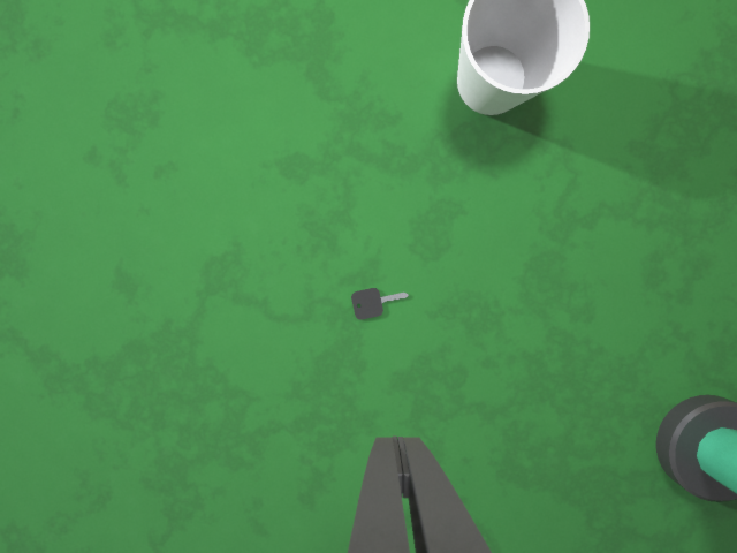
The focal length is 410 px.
Report the depth value at the key seen at column 371, row 302. [centimeters] Format: JSON
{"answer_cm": 37}
I'd like to know the distance between the key seen at column 371, row 302 and the cup seen at column 518, row 50. [centimeters] Format: JSON
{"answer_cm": 25}
What's the 3D distance the spot at pixel column 464, row 476 to the spot at pixel column 83, row 68? [centimeters] Format: JSON
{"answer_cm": 50}
How far does the spot at pixel column 464, row 476 lie from the point of view of this shot? [centimeters] Format: JSON
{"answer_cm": 38}
Camera-to-cup seen at column 518, row 50 range? [centimeters] Format: JSON
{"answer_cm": 35}
Between the spot at pixel column 250, row 542 and the spot at pixel column 427, row 409, how far is it? [centimeters] Format: JSON
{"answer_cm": 21}
camera to the spot at pixel column 141, row 182 distance pls
[centimeters] Format: JSON
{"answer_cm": 37}
